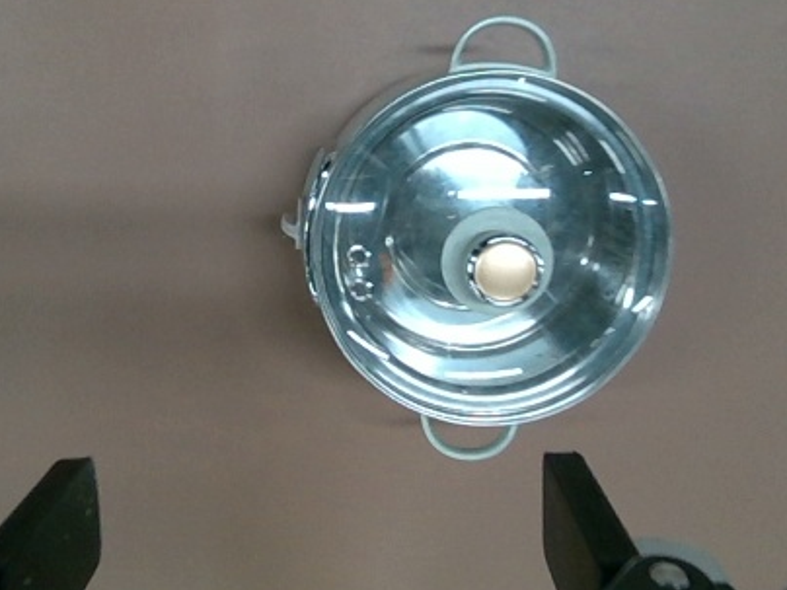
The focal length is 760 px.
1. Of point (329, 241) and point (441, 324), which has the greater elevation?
point (329, 241)
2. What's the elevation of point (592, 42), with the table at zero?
0.0 cm
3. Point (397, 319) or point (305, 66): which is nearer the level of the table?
point (305, 66)
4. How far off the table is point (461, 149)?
3.2 cm
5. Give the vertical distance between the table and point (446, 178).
3.3 cm
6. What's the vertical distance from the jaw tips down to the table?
46.9 cm
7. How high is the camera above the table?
62.5 cm
